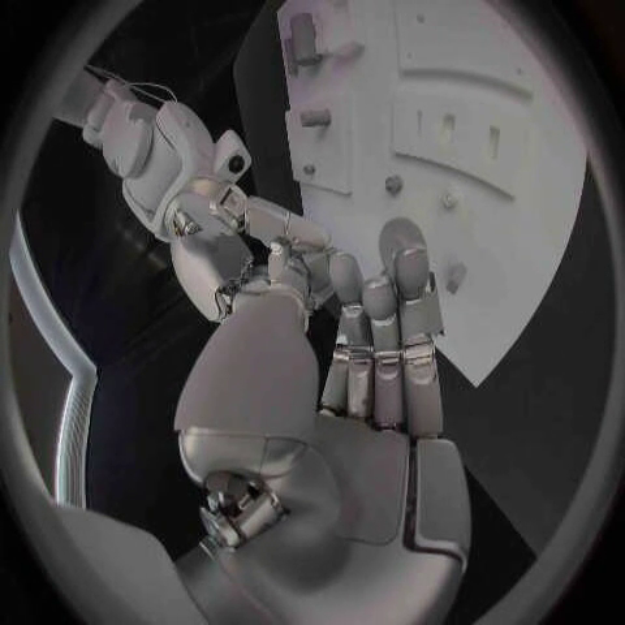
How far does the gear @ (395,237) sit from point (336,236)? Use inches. 5.3 in
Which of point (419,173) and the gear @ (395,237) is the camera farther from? The gear @ (395,237)
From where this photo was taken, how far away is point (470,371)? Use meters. 0.158 m
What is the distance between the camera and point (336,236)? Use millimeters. 297 mm
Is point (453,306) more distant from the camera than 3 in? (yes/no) Yes
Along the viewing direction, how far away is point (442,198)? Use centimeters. 12.5 cm
